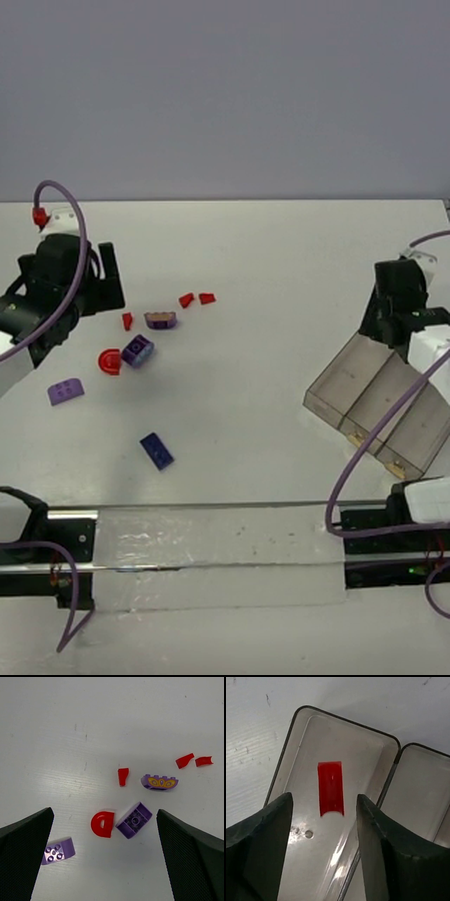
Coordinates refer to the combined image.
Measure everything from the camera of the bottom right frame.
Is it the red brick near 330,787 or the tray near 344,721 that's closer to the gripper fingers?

It's the red brick.

